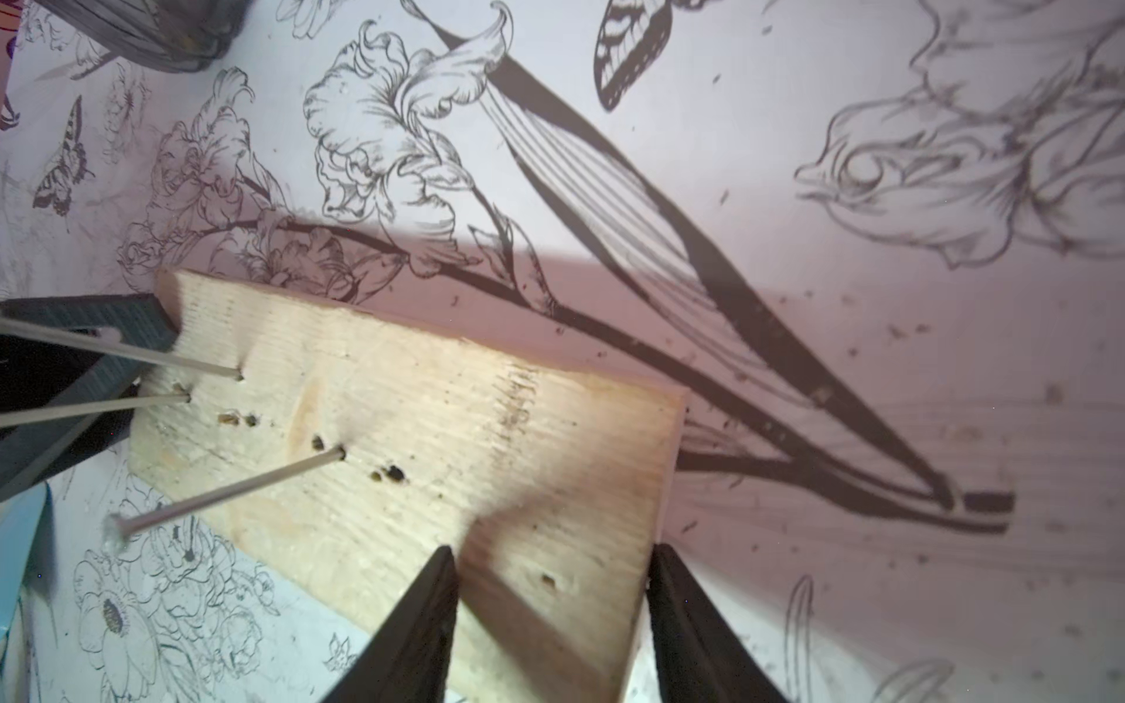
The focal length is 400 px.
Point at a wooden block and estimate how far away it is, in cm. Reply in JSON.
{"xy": [533, 452], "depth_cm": 8.8}
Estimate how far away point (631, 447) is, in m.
0.081
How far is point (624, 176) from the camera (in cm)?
12.7
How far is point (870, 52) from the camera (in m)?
0.104
